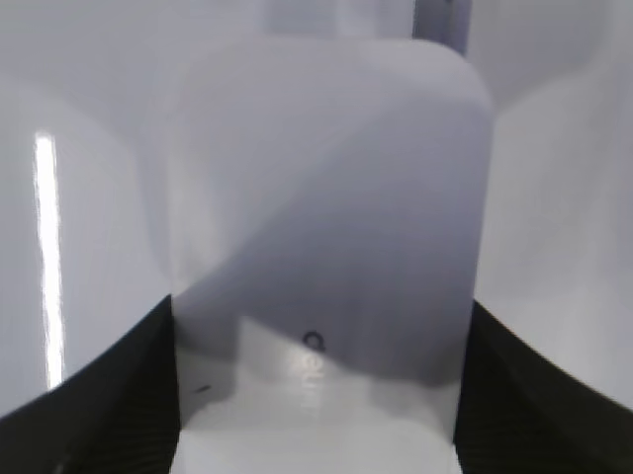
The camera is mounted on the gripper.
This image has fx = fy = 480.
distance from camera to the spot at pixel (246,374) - 10.5 centimeters.
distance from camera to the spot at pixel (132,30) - 18.0 centimeters.
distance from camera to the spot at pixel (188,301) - 10.1 centimeters.
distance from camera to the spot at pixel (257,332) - 10.2 centimeters.
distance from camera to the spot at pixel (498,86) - 17.5 centimeters.
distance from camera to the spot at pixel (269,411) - 10.7 centimeters.
